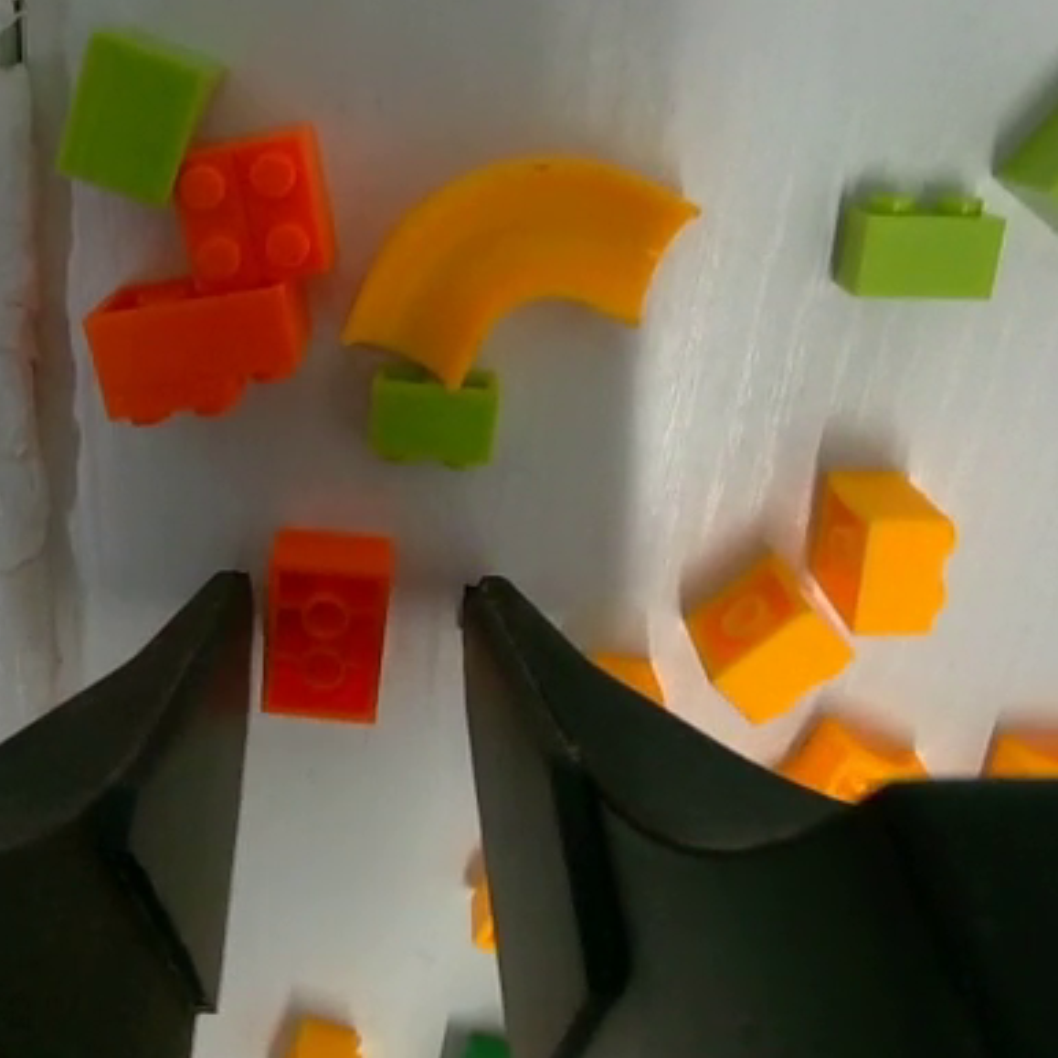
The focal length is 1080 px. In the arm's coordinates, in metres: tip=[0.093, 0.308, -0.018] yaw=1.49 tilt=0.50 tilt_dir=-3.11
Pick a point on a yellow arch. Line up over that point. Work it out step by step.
Yellow arch: pixel (530, 228)
Where the gripper would land: (356, 597)
Offset right in the picture ~ 0.021 m
Offset up in the picture ~ 0.051 m
Picture right, in the arm's axes = (cos(yaw), sin(yaw)) = (cos(1.49), sin(1.49)) = (0.081, 0.997)
Picture up, in the arm's axes = (-sin(yaw), cos(yaw)) = (-0.997, 0.081)
Move = offset right * picture right + offset up * picture up = 0.021 * (0.081, 0.997) + 0.051 * (-0.997, 0.081) = (-0.049, 0.025) m
New position = tip + move = (0.093, 0.308) + (-0.049, 0.025) = (0.044, 0.333) m
Distance to move = sqrt((-0.049)**2 + 0.025**2) = 0.055 m
Lined up before the move (within 0.02 m)? 0.055 >= 0.02, so no
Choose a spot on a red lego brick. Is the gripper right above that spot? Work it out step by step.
Red lego brick: pixel (330, 576)
Where the gripper would land: (356, 597)
Offset right in the picture ~ -0.003 m
Offset up in the picture ~ 0.007 m
Picture right, in the arm's axes = (cos(yaw), sin(yaw)) = (cos(1.49), sin(1.49)) = (0.081, 0.997)
Picture up, in the arm's axes = (-sin(yaw), cos(yaw)) = (-0.997, 0.081)
Move = offset right * picture right + offset up * picture up = -0.003 * (0.081, 0.997) + 0.007 * (-0.997, 0.081) = (-0.007, -0.002) m
New position = tip + move = (0.093, 0.308) + (-0.007, -0.002) = (0.086, 0.306) m
Distance to move = sqrt((-0.007)**2 + (-0.002)**2) = 0.007 m
Lined up (within 0.02 m)? 0.007 < 0.02, so yes
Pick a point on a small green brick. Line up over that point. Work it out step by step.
Small green brick: pixel (141, 100)
Where the gripper would land: (356, 597)
Offset right in the picture ~ -0.022 m
Offset up in the picture ~ 0.065 m
Picture right, in the arm's axes = (cos(yaw), sin(yaw)) = (cos(1.49), sin(1.49)) = (0.081, 0.997)
Picture up, in the arm's axes = (-sin(yaw), cos(yaw)) = (-0.997, 0.081)
Move = offset right * picture right + offset up * picture up = -0.022 * (0.081, 0.997) + 0.065 * (-0.997, 0.081) = (-0.067, -0.017) m
New position = tip + move = (0.093, 0.308) + (-0.067, -0.017) = (0.026, 0.291) m
Distance to move = sqrt((-0.067)**2 + (-0.017)**2) = 0.069 m
Lined up before the move (within 0.02 m)? 0.069 >= 0.02, so no
